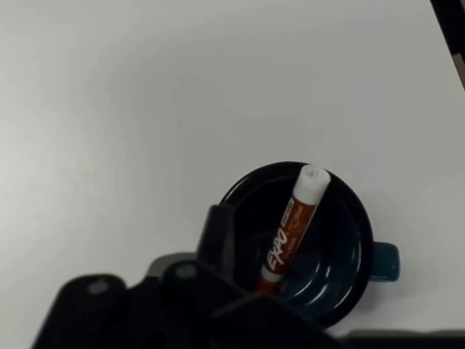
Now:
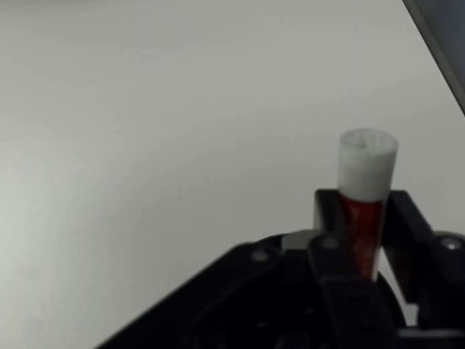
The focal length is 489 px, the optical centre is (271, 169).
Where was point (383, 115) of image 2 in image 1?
[385, 66]
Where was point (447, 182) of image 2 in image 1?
[433, 127]
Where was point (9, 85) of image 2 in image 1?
[72, 24]
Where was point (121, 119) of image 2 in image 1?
[164, 58]
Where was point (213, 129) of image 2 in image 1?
[239, 71]
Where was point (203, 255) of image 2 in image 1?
[226, 174]
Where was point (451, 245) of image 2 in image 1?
on the gripper
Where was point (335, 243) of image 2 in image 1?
on the gripper
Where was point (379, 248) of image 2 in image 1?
moved
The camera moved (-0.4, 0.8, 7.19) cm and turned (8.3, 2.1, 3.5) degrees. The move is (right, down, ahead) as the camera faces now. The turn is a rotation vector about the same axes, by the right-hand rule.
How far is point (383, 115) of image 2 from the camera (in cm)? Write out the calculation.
Same point in image 1: (385, 66)
Lens distortion: small
Corrected for the turn = (385, 66) rotated by (-8.3, -2.1, -3.5) degrees = (360, 133)
Shift in x = 360 − 383 = -23 px
Pixels from centre = 360 − 271 = 89 px
Depth = (focal length × move right − pixels from centre × move ahead) / shift = (489 × (-0.4) − 89 × 7.19) / (-23) = (-195.6 − 639.91) / (-23) = -835.51 / (-23) = 36.3 cm
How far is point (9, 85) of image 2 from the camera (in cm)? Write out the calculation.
Same point in image 1: (72, 24)
Lens distortion: small
Corrected for the turn = (72, 24) rotated by (-8.3, -2.1, -3.5) degrees = (51, 109)
Shift in x = 51 − 9 = 42 px
Pixels from centre = 51 − 271 = -220 px
Depth = (focal length × move right − pixels from centre × move ahead) / shift = (489 × (-0.4) − (-220) × 7.19) / 42 = (-195.6 − (-1581.8)) / 42 = 1386.2 / 42 = 33.0 cm
